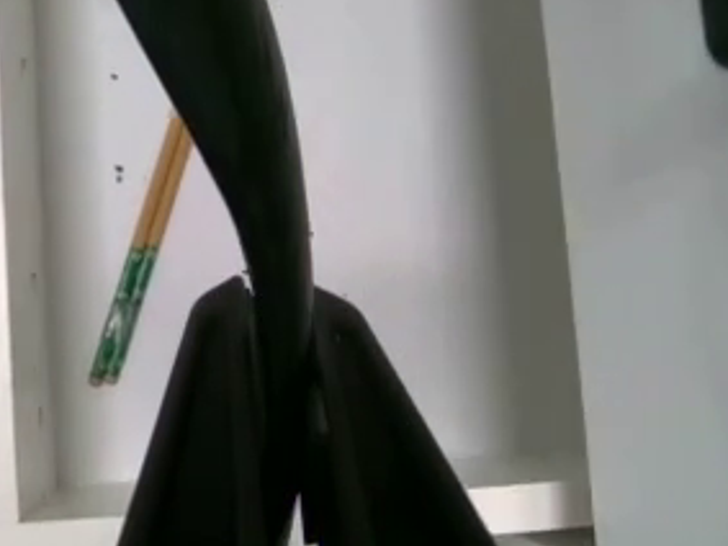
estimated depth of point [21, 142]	350 mm
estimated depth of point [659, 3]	246 mm
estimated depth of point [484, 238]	461 mm
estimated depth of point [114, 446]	418 mm
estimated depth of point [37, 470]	338 mm
